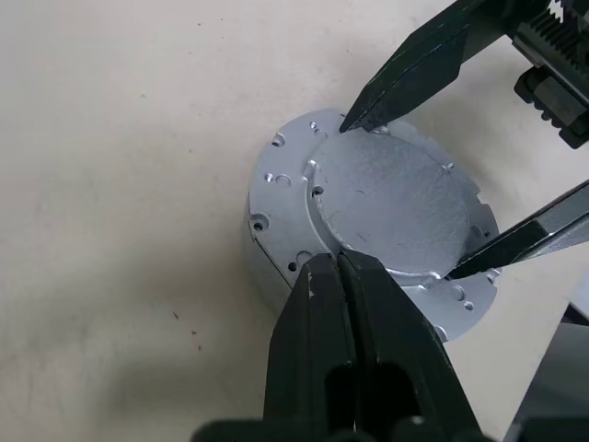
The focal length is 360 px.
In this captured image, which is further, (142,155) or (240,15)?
(240,15)

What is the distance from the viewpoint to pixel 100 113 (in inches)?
5.81

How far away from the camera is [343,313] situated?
0.225 feet

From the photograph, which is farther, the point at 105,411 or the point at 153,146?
the point at 153,146

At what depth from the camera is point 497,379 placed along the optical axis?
138 millimetres

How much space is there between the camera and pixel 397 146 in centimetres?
12.8

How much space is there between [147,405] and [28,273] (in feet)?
0.181

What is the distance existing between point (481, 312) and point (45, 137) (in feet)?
0.541

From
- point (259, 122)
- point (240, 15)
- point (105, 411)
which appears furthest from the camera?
point (240, 15)

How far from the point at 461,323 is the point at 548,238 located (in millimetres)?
34

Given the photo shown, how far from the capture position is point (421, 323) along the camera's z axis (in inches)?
2.71

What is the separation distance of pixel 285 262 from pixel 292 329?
0.128ft

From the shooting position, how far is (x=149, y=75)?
0.164 metres

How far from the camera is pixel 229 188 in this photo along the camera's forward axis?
0.481 ft

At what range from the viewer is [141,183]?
0.450ft

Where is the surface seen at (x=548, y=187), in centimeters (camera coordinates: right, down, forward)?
(14.4, -2.0, 20.6)

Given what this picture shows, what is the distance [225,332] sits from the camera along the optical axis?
0.393 ft

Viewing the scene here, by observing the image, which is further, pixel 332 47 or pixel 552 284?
pixel 332 47

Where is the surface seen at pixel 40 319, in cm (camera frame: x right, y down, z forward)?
(-7.6, 2.9, 10.7)

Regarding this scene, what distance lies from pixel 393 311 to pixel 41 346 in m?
0.100

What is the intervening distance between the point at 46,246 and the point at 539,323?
0.194 meters

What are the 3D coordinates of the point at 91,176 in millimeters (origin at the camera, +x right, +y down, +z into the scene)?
(-75, -17, 133)

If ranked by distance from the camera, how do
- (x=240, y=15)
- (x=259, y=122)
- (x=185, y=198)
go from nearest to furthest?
1. (x=185, y=198)
2. (x=259, y=122)
3. (x=240, y=15)
